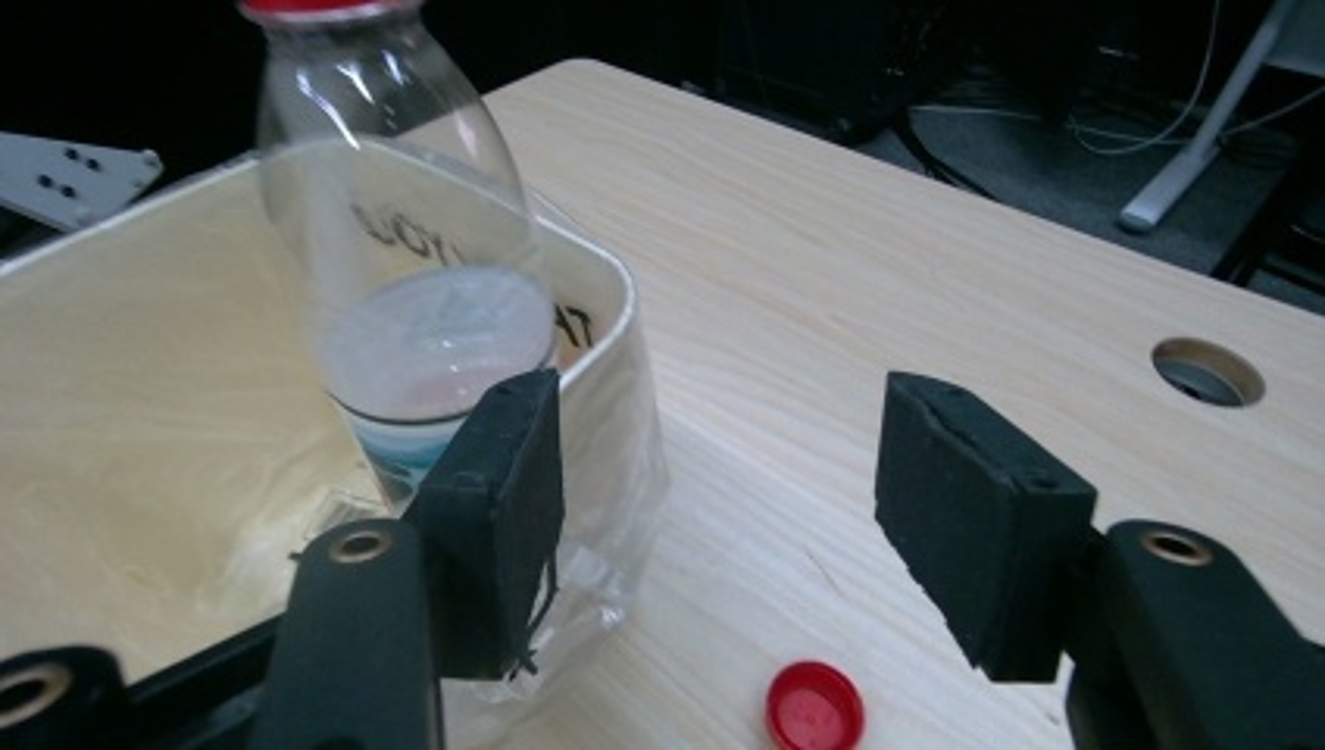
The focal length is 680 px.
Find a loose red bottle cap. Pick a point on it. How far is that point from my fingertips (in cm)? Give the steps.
Where the fingertips would meet: pixel (715, 414), depth: about 11.2 cm
Loose red bottle cap: pixel (814, 707), depth: about 23.7 cm
Ahead = object depth - fingertip depth = 23.7 - 11.2 = 12.5 cm
Right of the fingertips: about 4.5 cm
Down from the fingertips: about 11.0 cm
Straight-line distance = sqrt(ahead^2 + right^2 + down^2) = sqrt(12.5^2 + 4.5^2 + 11.0^2) = 17.2 cm
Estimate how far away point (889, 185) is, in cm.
47.2
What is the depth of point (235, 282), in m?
0.237
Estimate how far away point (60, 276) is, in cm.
19.8
